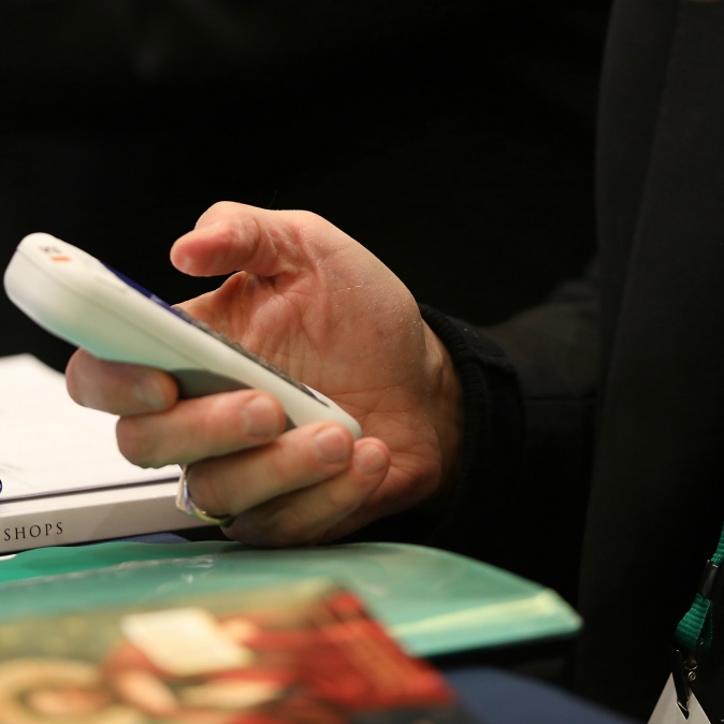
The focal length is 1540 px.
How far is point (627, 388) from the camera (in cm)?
81.3
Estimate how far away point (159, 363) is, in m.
0.593
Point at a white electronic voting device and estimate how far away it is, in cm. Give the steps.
Pixel: (145, 330)
Edges: (10, 265), (358, 430)
Size in the image = sqrt((358 - 10)**2 + (430 - 265)**2) = 385 px
Real size ~ 14.4 cm
Distance = focal length * real size / size in the image = 1540 * 14.4 / 385 = 57.6 cm
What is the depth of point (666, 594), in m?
0.790
